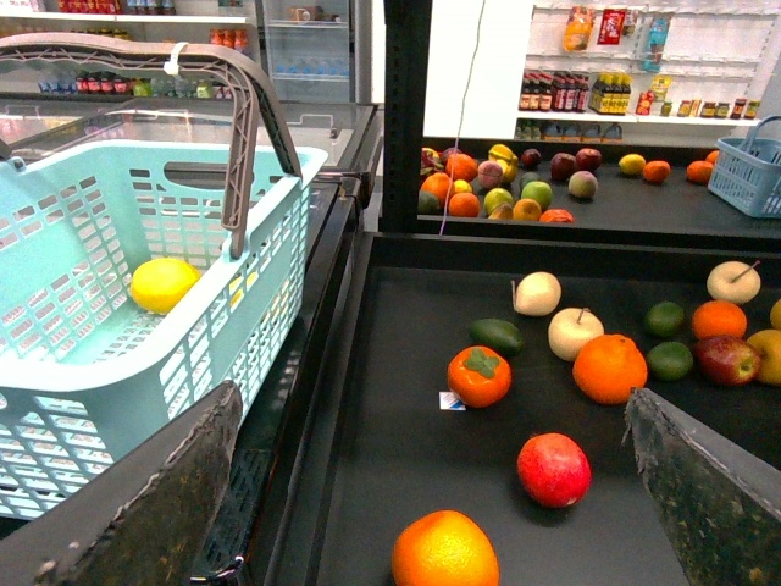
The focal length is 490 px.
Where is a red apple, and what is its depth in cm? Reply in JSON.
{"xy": [554, 469], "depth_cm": 52.4}
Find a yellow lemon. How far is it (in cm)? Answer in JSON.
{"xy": [162, 282], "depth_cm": 52.9}
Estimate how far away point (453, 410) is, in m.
0.675
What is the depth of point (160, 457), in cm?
7.4
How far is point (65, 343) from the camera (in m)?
0.483
